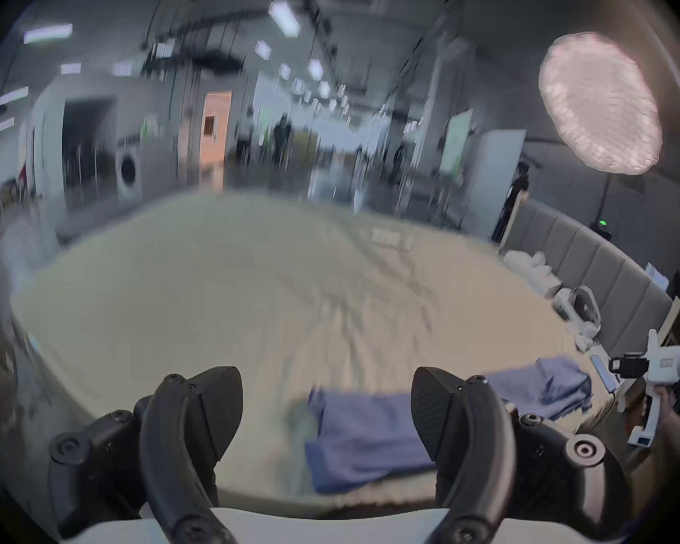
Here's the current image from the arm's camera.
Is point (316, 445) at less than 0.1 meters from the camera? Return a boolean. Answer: False
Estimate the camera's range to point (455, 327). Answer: Roughly 0.444 meters.
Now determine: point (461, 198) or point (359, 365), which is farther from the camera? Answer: Point (461, 198).
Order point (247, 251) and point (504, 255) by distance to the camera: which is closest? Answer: Point (247, 251).
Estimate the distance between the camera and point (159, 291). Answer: Roughly 0.343 meters.
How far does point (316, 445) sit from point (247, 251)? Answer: Roughly 0.474 meters.
